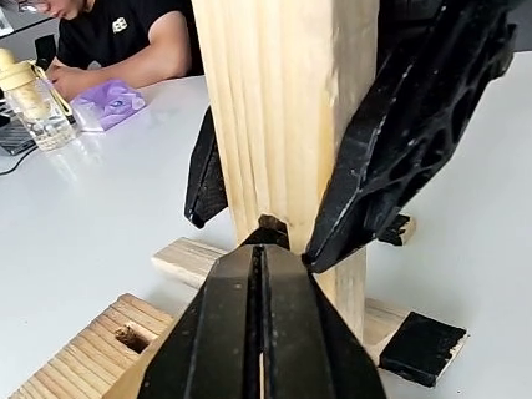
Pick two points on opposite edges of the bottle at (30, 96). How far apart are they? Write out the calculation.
Actual size ≈ 8.3 cm
Endpoints: (13, 109), (49, 83)
Size in pixels = √((49 − 13)² + (109 − 83)²) = 44 px
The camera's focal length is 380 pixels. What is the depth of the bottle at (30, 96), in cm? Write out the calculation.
Distance = focal length × actual size / size in pixels = 380 × 8.3 / 44 = 71.7 cm
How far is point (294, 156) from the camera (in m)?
0.108
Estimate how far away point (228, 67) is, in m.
0.112
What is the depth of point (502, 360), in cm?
19.1
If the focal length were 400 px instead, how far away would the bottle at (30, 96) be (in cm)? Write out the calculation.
Distance = focal length × actual size / size in pixels = 400 × 8.3 / 44 = 75.5 cm
